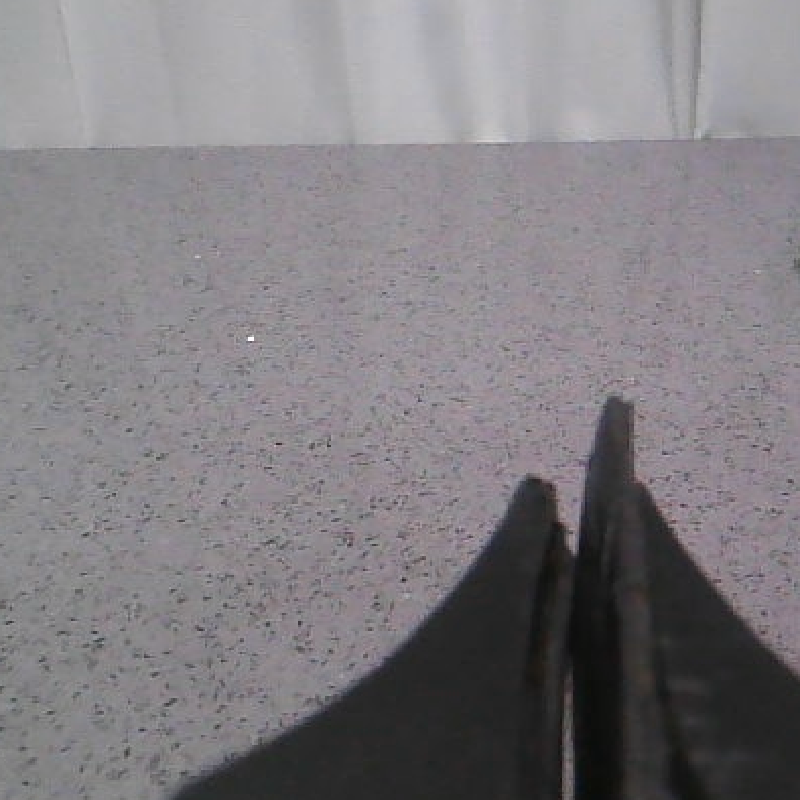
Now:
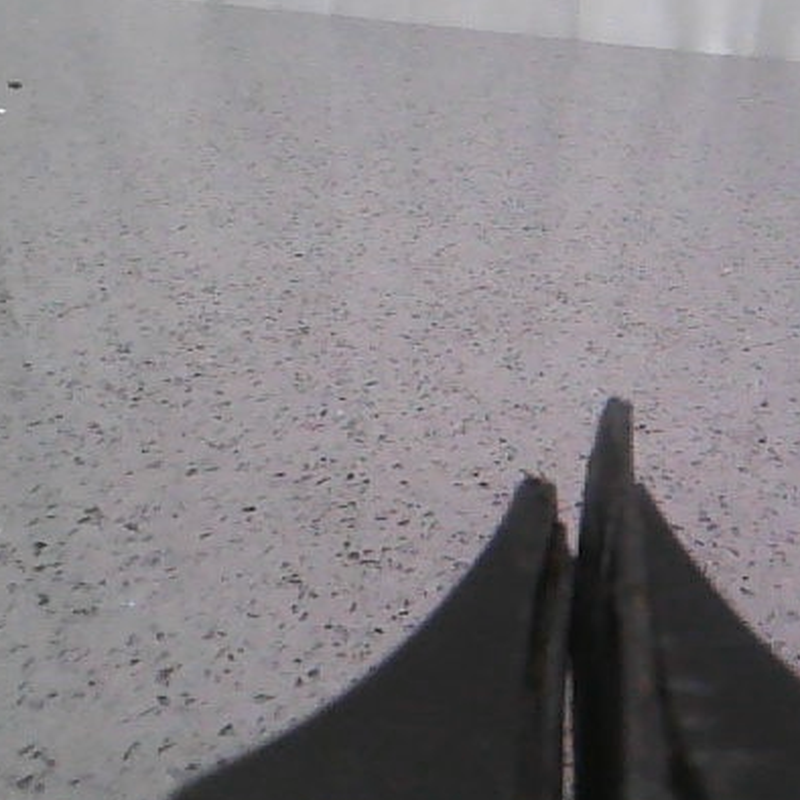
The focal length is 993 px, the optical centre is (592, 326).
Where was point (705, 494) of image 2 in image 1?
hidden
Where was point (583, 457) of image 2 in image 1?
hidden
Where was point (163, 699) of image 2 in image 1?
out of view
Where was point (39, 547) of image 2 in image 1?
out of view
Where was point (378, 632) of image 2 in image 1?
out of view
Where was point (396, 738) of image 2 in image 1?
on the gripper
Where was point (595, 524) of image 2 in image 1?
on the gripper
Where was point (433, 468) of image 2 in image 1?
hidden
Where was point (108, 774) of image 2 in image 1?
out of view
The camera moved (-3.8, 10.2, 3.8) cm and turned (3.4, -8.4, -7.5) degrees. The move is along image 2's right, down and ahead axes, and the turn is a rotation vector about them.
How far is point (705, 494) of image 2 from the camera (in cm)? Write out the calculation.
In image 1: hidden, so can't triangulate
Depth by eye ≈ 25.2 cm
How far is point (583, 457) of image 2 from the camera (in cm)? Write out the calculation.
In image 1: hidden, so can't triangulate
Depth by eye ≈ 26.1 cm
